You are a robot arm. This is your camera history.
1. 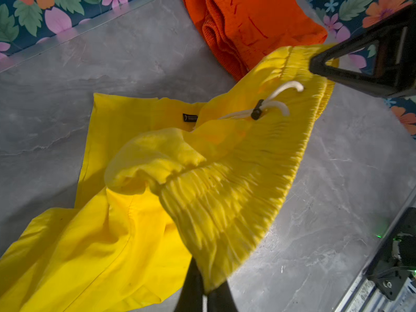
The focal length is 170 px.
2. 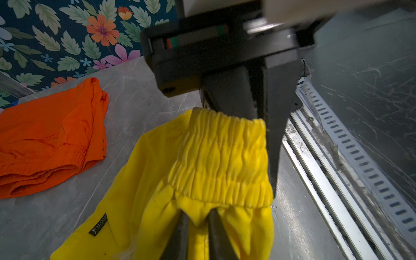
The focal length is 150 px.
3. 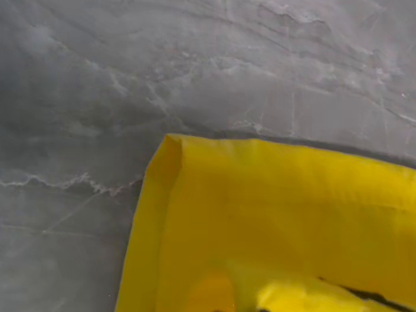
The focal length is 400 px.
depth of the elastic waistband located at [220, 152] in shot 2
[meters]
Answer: Roughly 0.073 m.
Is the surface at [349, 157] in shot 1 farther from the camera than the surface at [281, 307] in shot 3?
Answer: Yes.
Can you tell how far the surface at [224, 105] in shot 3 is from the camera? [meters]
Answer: Roughly 0.211 m.
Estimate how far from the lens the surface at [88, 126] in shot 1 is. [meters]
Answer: Roughly 0.312 m.
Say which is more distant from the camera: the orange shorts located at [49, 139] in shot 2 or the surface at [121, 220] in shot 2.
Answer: The orange shorts located at [49, 139] in shot 2.
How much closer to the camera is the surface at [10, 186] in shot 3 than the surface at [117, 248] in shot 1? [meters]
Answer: 0.058 m.
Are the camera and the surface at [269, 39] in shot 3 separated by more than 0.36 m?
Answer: No.
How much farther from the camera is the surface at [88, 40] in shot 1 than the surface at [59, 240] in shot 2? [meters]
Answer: 0.049 m.
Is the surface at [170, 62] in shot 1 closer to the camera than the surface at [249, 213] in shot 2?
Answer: No.
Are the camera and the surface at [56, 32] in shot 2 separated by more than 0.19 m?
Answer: Yes.
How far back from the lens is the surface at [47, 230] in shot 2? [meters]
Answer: Roughly 0.302 m.
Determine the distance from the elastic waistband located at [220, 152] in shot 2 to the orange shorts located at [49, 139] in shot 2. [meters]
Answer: Roughly 0.503 m.
